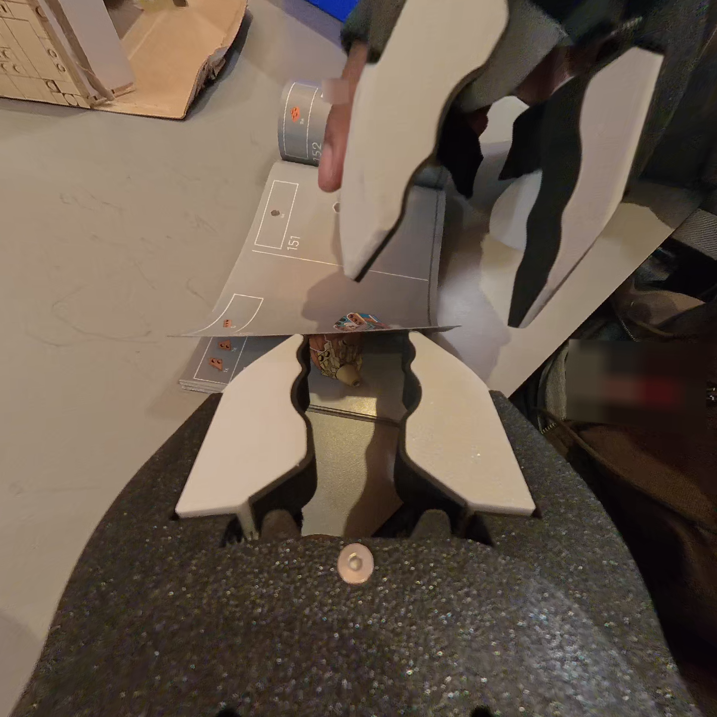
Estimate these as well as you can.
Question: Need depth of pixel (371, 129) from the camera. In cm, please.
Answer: Around 8.5 cm.

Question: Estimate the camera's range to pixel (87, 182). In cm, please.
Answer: Around 21.1 cm.

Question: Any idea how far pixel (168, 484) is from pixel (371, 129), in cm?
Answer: Around 10.5 cm.

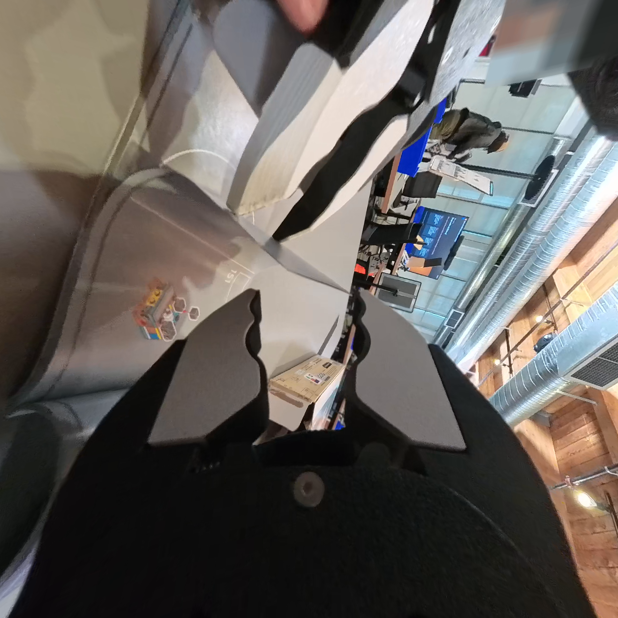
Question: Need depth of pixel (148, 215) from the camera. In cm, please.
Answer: Around 12.9 cm.

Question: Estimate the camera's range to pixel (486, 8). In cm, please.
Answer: Around 10.3 cm.

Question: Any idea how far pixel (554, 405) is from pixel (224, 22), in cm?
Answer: Around 493.5 cm.

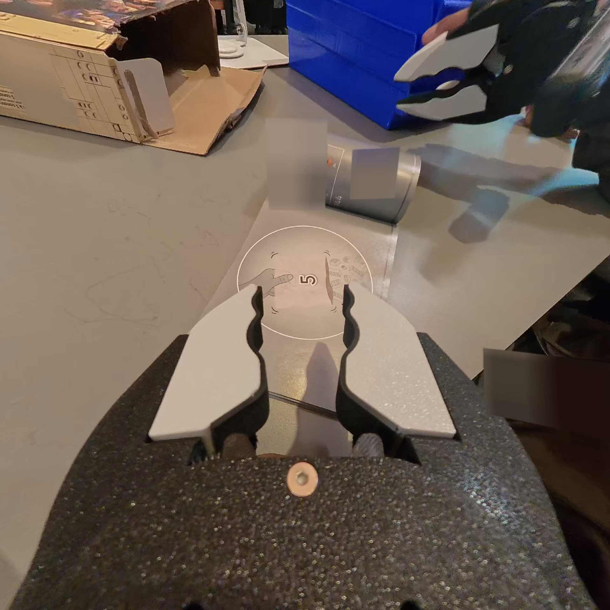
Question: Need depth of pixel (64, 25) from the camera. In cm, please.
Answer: Around 23.6 cm.

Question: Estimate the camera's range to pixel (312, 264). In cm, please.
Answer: Around 21.6 cm.

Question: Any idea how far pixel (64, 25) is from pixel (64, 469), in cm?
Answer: Around 37.0 cm.

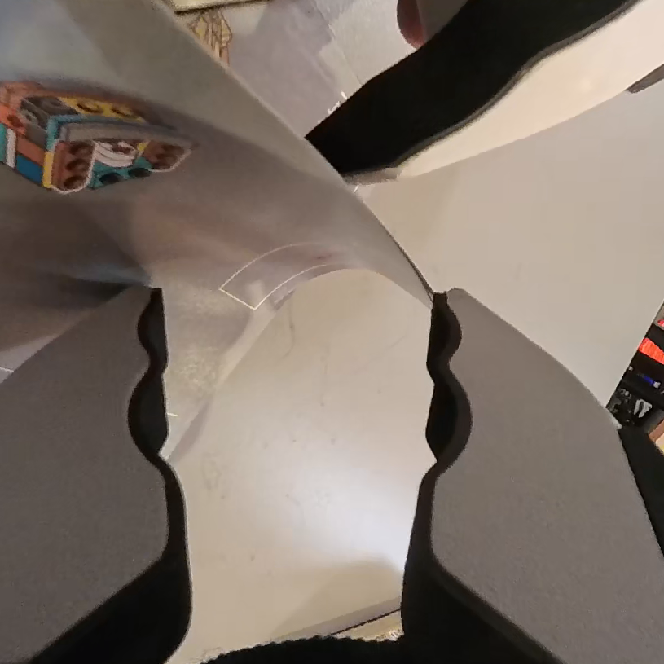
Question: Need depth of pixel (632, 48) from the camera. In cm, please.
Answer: Around 10.0 cm.

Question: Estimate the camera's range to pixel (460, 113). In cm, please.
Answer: Around 10.0 cm.

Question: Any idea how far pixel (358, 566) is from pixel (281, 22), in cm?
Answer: Around 31.0 cm.

